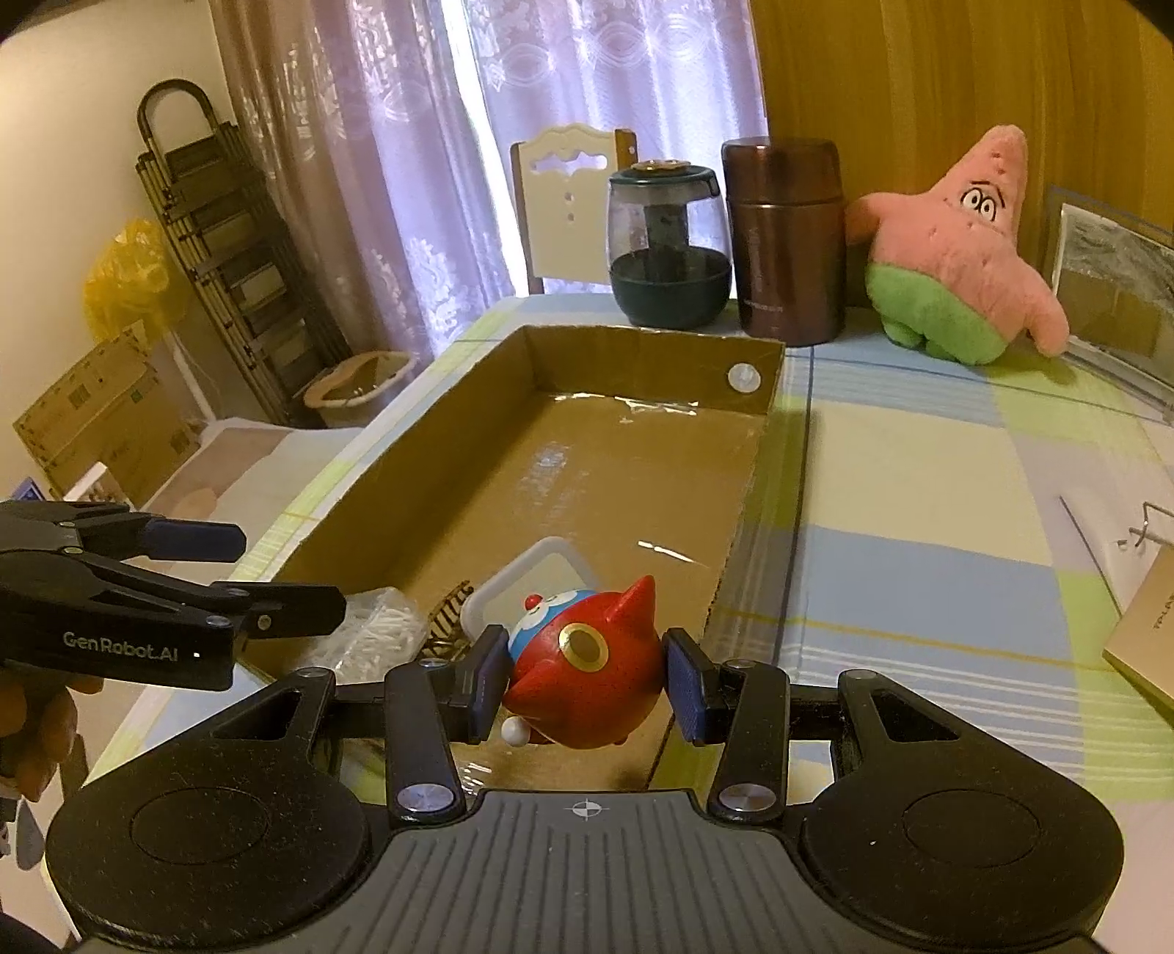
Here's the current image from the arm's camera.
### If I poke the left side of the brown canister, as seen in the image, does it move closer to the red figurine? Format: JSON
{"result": "no"}

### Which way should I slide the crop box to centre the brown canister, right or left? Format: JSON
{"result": "right"}

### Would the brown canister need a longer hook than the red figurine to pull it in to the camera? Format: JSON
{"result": "yes"}

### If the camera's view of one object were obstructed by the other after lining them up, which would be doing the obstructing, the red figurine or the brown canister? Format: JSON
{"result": "the red figurine"}

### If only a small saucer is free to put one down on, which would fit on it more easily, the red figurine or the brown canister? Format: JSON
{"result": "the red figurine"}

